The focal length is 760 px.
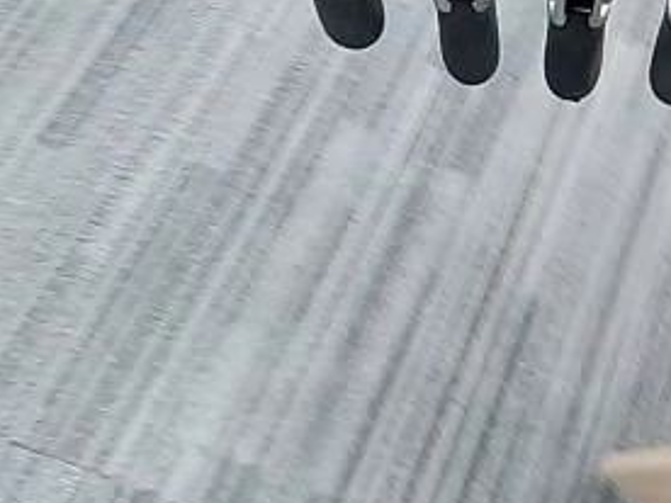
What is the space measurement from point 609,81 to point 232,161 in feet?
1.27

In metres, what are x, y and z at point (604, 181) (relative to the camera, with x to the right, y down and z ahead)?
(0.266, -0.072, 0.726)

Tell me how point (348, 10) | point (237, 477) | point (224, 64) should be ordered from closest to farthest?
point (348, 10), point (237, 477), point (224, 64)

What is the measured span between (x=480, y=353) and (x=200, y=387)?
0.759 ft

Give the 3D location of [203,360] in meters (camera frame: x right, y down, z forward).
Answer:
(-0.101, 0.088, 0.654)

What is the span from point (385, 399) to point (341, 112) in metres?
0.27

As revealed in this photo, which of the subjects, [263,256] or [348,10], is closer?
[348,10]

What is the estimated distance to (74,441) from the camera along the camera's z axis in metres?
0.63

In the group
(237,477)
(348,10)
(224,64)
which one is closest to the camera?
(348,10)

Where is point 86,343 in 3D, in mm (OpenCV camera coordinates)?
(-185, 72, 654)

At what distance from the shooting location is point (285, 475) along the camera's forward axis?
0.63m

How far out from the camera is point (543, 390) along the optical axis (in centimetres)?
66.0

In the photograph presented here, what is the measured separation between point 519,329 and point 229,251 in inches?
10.25

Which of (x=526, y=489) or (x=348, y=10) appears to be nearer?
(x=348, y=10)

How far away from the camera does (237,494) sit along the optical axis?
24.51 inches

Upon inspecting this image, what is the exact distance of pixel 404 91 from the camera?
0.74m

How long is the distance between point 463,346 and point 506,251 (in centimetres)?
10.1

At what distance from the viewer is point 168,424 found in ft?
2.09

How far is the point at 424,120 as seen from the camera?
736mm

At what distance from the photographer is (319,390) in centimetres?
65.2

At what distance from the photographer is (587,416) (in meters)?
0.65

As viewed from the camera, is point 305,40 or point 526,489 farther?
point 305,40

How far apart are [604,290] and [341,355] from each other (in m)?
0.26
